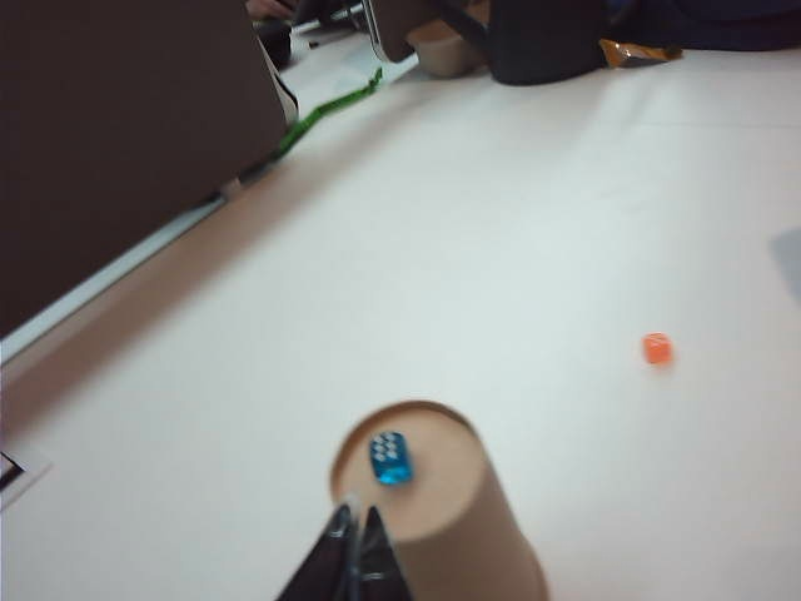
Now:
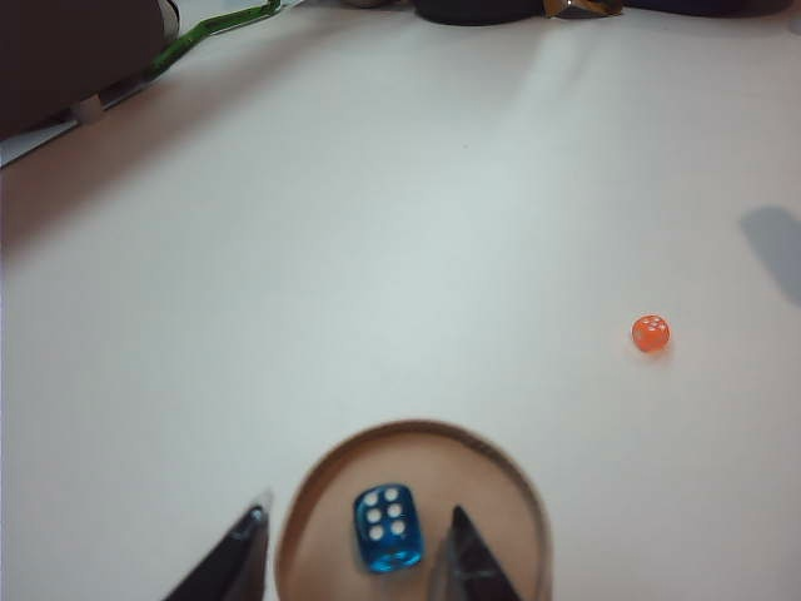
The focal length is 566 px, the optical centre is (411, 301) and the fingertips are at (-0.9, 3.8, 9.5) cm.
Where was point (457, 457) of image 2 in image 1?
[441, 423]
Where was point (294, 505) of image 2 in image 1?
[344, 450]
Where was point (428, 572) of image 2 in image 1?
[412, 483]
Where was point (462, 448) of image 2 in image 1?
[445, 419]
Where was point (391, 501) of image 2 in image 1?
[389, 440]
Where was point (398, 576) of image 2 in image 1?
[398, 487]
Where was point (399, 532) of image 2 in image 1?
[394, 457]
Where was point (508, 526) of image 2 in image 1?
[464, 460]
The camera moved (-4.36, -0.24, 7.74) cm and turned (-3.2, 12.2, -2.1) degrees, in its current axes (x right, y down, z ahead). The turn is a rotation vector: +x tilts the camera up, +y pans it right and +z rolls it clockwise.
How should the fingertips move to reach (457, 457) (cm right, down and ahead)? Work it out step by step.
Match in image 1: (441, 423)
Lens distortion: small
Without the rotation = (441, 423) rotated by (3.2, -12.2, 2.1) degrees = (316, 390)
Parallax in x = 316 − 457 = -141 px
Pixels from centre = 316 − 411 = -95 px
Depth = (focal length × move right − pixels from centre × move ahead) ÷ parallax = (566 × (-4.36) − (-95) × 7.74) ÷ (-141) = (-2467.76 − (-735.3)) ÷ (-141) = -1732.46 ÷ (-141) = 12.3 cm
Right of the camera = (x − centre x) × depth ÷ focal length = (457 − 411) × 12.3 ÷ 566 = 1.0 cm
Down from the camera = (y − centre y) × depth ÷ focal length = (457 − 301) × 12.3 ÷ 566 = 3.4 cm
Offset = (right, down, depth) − fingertips = (1.0, 3.4, 12.3) − (-0.9, 3.8, 9.5) = (1.9, -0.4, 2.8) cm
Between the fingers? no
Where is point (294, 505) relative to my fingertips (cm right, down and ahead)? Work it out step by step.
Match in image 1: (344, 450)
Lens distortion: small
Without the rotation = (344, 450) rotated by (3.2, -12.2, 2.1) degrees = (213, 418)
Parallax in y = 418 − 505 = -87 px
Pixels from centre = 418 − 301 = 117 px
Depth = (focal length × move down − pixels from centre × move ahead) ÷ parallax = (566 × (-0.24) − 117 × 7.74) ÷ (-87) = (-135.84 − 905.58) ÷ (-87) = -1041.42 ÷ (-87) = 12.0 cm
Right of the camera = (x − centre x) × depth ÷ focal length = (294 − 411) × 12.0 ÷ 566 = -2.5 cm
Down from the camera = (y − centre y) × depth ÷ focal length = (505 − 301) × 12.0 ÷ 566 = 4.3 cm
Offset = (right, down, depth) − fingertips = (-2.5, 4.3, 12.0) − (-0.9, 3.8, 9.5) = (-1.6, 0.5, 2.5) cm
Between the fingers? no
